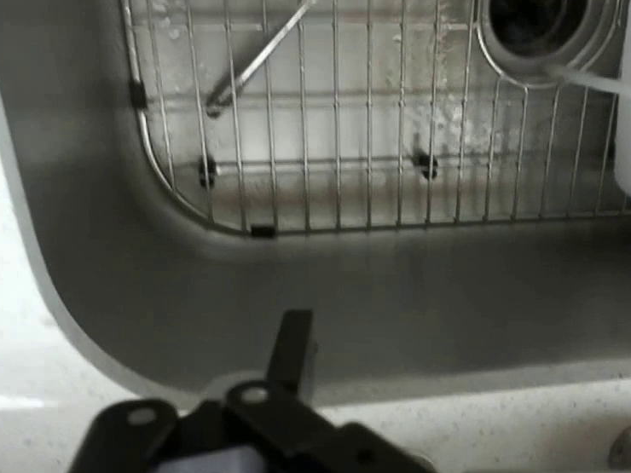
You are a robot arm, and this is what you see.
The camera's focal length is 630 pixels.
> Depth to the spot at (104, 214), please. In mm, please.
roughly 426 mm
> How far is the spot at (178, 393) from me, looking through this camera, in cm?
roughly 35.8 cm
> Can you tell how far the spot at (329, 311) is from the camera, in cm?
roughly 46.6 cm
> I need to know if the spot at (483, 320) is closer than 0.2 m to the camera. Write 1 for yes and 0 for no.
0
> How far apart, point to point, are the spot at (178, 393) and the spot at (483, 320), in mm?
roughly 221 mm
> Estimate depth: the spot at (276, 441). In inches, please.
roughly 3.9 in
